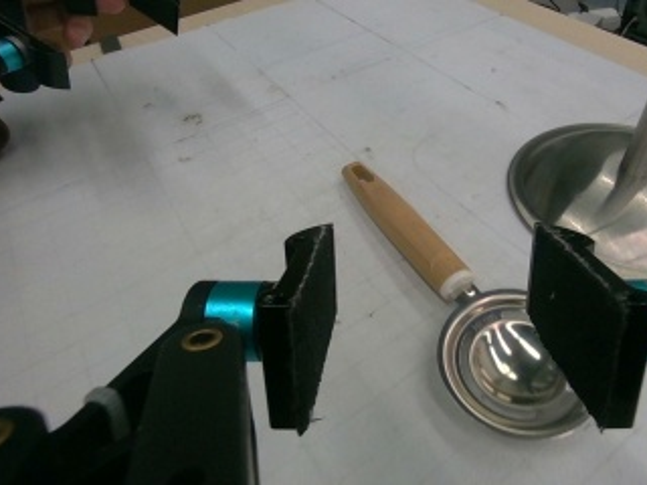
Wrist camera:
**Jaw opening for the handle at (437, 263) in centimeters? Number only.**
2.2

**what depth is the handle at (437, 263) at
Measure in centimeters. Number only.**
22.5

